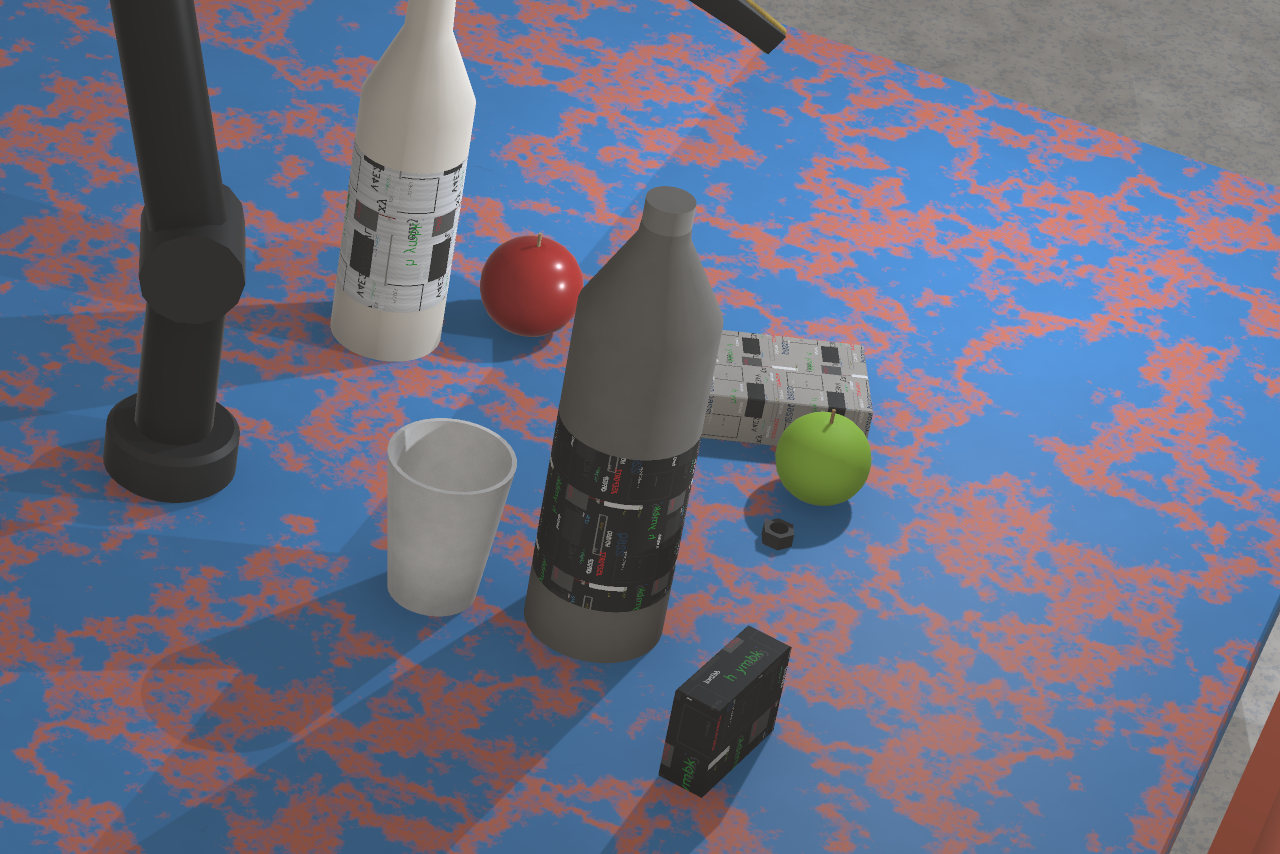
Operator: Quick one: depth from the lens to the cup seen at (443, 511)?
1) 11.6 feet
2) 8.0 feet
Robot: 2
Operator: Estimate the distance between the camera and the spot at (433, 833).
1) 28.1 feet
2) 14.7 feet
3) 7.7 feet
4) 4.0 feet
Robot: 3
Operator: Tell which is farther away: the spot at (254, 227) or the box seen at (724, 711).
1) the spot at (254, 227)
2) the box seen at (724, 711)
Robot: 1
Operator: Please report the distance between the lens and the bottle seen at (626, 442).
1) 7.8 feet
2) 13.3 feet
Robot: 1
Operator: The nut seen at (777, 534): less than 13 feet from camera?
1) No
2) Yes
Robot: 2
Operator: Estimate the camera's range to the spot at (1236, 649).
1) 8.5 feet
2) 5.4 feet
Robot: 1
